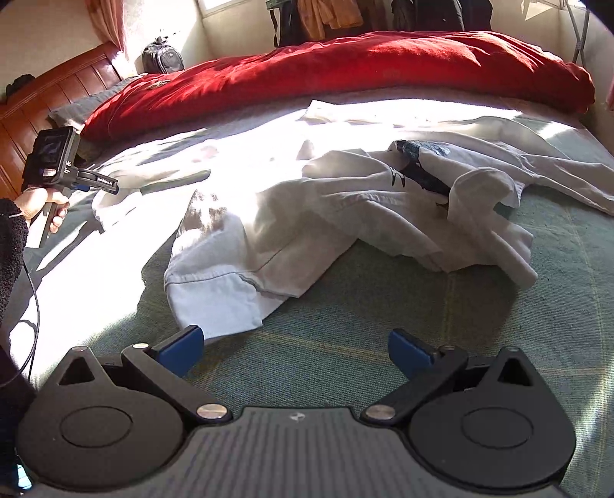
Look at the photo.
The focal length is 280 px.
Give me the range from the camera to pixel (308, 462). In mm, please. 44 mm
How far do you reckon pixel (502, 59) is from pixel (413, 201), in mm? 611 mm
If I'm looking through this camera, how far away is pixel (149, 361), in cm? 7.5 cm
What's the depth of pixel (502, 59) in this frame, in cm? 40.9 cm
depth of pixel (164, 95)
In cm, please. 78.3 cm
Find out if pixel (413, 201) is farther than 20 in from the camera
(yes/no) no
